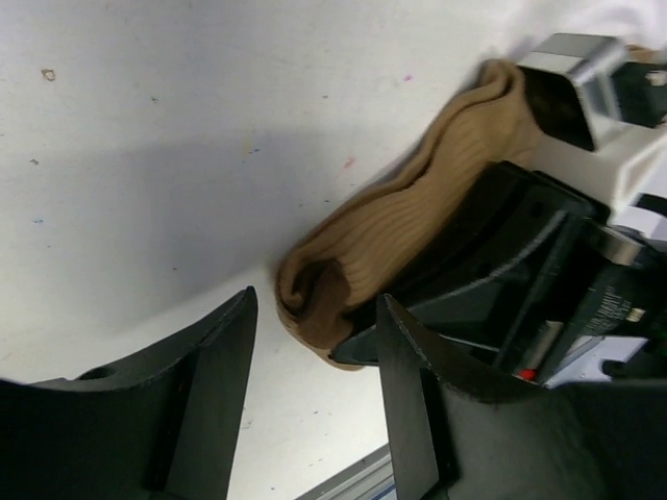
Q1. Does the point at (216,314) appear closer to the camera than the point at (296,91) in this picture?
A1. Yes.

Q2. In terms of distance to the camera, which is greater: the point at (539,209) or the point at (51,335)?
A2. The point at (539,209).

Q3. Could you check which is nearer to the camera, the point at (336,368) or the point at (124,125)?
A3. The point at (124,125).

